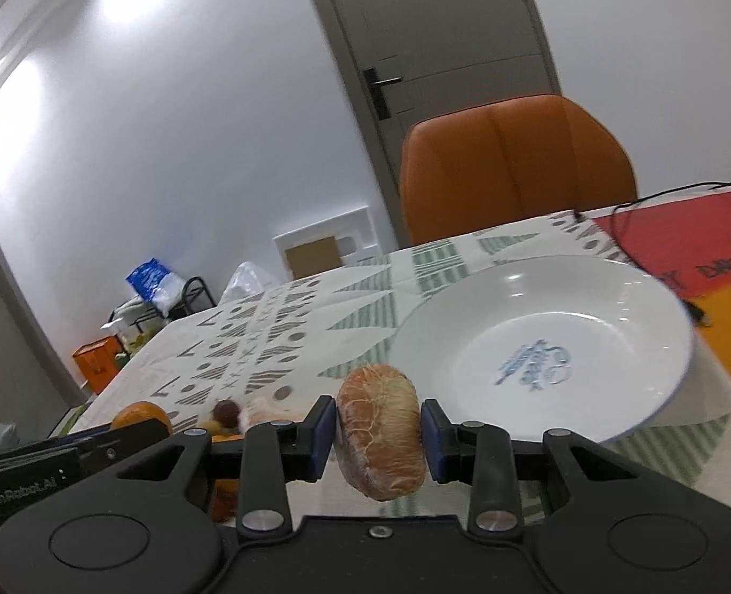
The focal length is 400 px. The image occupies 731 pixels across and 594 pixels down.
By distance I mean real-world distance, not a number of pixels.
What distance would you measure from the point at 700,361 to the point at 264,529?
26.2 centimetres

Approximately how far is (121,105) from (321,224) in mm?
1232

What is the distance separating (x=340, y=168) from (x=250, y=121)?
1.515 feet

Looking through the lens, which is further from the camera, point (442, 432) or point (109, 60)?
point (109, 60)

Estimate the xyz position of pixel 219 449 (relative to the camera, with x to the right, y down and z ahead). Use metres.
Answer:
(-0.036, 0.036, 0.087)

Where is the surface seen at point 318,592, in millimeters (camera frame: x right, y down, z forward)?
(-7, 38, 41)

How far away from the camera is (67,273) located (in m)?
1.98

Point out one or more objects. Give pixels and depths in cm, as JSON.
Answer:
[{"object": "peeled segment", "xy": [381, 428], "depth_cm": 11.7}, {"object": "plate", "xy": [610, 300], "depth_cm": 25.5}]

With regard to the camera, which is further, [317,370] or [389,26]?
[389,26]

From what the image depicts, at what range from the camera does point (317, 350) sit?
0.38 m

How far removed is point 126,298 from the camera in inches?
79.28

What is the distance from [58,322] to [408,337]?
9.364 ft

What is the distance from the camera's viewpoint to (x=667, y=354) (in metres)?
0.18

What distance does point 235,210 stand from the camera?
5.799ft

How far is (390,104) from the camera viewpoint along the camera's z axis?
1.51 meters

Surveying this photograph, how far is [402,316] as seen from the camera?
1.240 ft

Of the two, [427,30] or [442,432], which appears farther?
[427,30]

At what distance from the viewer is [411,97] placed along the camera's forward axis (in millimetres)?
1493
